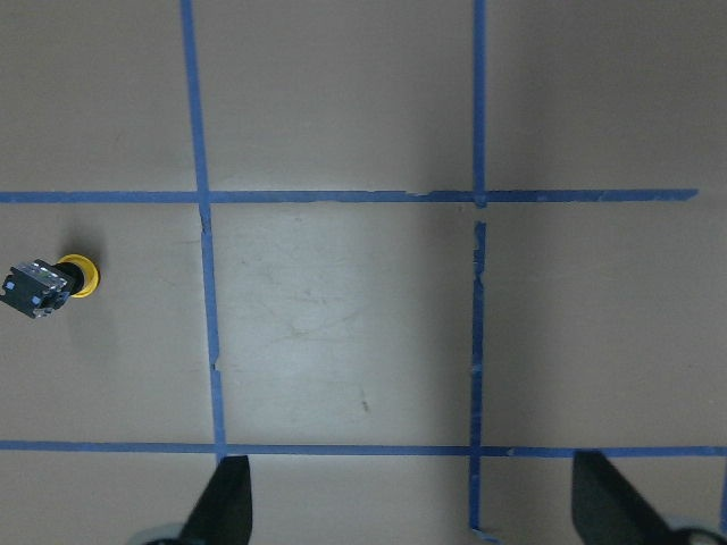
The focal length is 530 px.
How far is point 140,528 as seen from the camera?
52.2 centimetres

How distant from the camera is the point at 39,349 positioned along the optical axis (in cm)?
49.0

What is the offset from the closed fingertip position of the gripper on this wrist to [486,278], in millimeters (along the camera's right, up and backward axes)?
(94, 54, -308)

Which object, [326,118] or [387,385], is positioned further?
[387,385]

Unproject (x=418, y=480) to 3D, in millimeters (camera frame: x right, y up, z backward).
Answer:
(50, -198, -505)

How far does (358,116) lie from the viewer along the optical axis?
44.6 centimetres

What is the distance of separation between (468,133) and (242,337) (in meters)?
0.27

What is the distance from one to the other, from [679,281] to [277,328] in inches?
14.21

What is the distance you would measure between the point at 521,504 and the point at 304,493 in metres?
0.21

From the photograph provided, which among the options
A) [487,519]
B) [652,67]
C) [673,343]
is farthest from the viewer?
[487,519]

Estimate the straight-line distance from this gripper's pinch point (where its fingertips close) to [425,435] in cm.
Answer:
35.2

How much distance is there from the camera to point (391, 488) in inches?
19.98

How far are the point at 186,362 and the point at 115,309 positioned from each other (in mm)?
81

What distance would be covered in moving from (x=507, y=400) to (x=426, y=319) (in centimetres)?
10.8

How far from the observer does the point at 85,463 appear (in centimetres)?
51.0

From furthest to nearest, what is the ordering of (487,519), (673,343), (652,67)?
(487,519), (673,343), (652,67)

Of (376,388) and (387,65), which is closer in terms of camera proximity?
(387,65)

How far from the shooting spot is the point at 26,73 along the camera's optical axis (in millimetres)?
446

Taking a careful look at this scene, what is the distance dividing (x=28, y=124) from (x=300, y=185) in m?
0.24

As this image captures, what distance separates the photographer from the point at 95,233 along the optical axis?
46.9 cm

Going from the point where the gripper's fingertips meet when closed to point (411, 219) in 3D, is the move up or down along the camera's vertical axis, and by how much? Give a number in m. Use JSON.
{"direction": "up", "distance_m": 0.106}

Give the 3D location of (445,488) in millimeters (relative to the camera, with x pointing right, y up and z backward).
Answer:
(76, -206, -506)

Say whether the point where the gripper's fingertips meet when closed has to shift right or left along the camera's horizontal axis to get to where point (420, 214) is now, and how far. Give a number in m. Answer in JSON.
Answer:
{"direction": "right", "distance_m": 0.035}

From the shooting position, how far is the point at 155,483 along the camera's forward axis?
20.16 inches

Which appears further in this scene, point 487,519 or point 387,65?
point 487,519

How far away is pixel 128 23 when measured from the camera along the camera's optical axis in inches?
17.20

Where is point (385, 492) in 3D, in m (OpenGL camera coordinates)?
(0.018, -0.210, -0.508)
